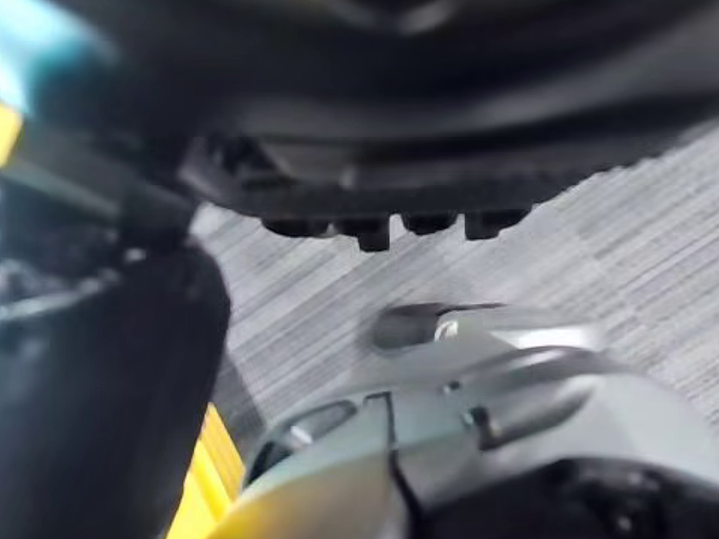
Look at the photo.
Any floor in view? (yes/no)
Yes
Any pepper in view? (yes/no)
No
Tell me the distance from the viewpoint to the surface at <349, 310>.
Looking through the camera, the surface at <349, 310> is about 67.2 cm away.
